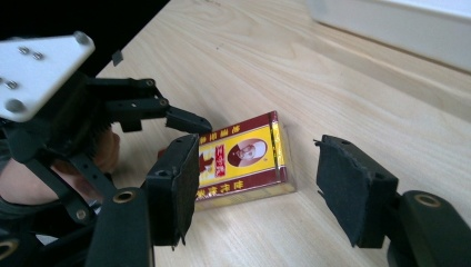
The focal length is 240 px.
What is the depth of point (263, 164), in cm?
17.0
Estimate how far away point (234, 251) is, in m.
0.175
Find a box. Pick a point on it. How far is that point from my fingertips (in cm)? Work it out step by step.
Where the fingertips would meet: at (254, 147), depth ≈ 11.2 cm
Box: at (246, 171), depth ≈ 17.3 cm
Ahead = object depth - fingertip depth = 17.3 - 11.2 = 6.1 cm
Right of the fingertips ≈ -0.1 cm
Down from the fingertips ≈ 2.1 cm
Distance = sqrt(ahead^2 + right^2 + down^2) = sqrt(6.1^2 + (-0.1)^2 + 2.1^2) = 6.5 cm
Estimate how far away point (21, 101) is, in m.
0.136
